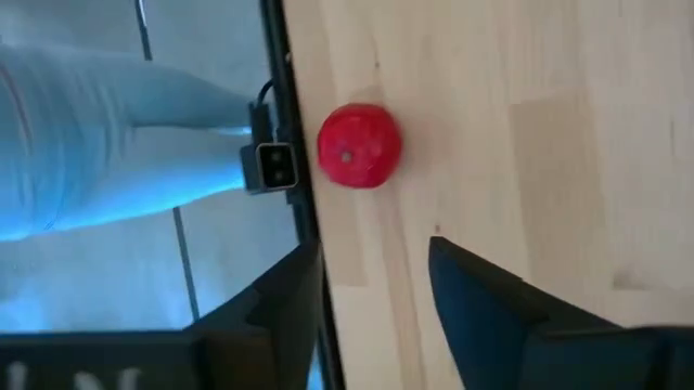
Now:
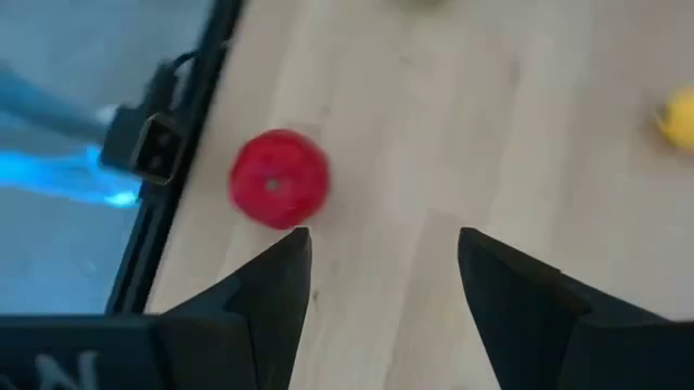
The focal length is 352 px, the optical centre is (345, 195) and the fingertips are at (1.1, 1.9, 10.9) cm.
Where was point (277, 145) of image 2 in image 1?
[340, 123]
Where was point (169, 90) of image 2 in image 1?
[266, 119]
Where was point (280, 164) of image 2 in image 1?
[346, 138]
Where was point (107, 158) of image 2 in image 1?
[249, 187]
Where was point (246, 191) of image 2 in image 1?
[334, 169]
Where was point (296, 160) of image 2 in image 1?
[358, 128]
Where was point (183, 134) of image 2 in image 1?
[289, 144]
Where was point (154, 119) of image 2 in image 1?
[261, 146]
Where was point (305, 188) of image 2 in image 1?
[377, 145]
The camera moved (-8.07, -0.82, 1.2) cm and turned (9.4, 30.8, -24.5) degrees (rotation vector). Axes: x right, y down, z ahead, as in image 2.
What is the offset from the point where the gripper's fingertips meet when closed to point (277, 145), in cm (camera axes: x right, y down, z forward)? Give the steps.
Same point in image 1: (340, 123)
Lens distortion: small
Corrected for the turn = (340, 123) rotated by (-9.4, -30.8, 24.5) degrees = (161, 136)
Disparity in x = 161 - 277 = -116 px
Pixels from centre = 161 - 345 = -184 px
Depth = (focal length * move right - pixels from centre * move ahead) / disparity = (352 * (-8.07) - (-184) * 1.2) / (-116) = (-2840.64 - (-220.8)) / (-116) = -2619.84 / (-116) = 22.6 cm
Right of the camera = (x - centre x) * depth / focal length = (277 - 345) * 22.6 / 352 = -4.4 cm
Down from the camera = (y - centre y) * depth / focal length = (145 - 195) * 22.6 / 352 = -3.2 cm
From the fingertips = (right, down, depth) - fingertips = (-4.4, -3.2, 22.6) - (1.1, 1.9, 10.9) = (-5.5, -5.1, 11.7) cm
Between the fingers? no
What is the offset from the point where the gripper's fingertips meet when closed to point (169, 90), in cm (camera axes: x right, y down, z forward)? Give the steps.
Same point in image 1: (266, 119)
Lens distortion: small
Corrected for the turn = (266, 119) rotated by (-9.4, -30.8, 24.5) degrees = (70, 85)
Disparity in x = 70 - 169 = -99 px
Pixels from centre = 70 - 345 = -275 px
Depth = (focal length * move right - pixels from centre * move ahead) / disparity = (352 * (-8.07) - (-275) * 1.2) / (-99) = (-2840.64 - (-330)) / (-99) = -2510.64 / (-99) = 25.4 cm
Right of the camera: about -12.8 cm
Down from the camera: about -7.7 cm
From the fingertips = (right, down, depth) - fingertips = (-12.8, -7.7, 25.4) - (1.1, 1.9, 10.9) = (-13.9, -9.6, 14.5) cm
Between the fingers? no
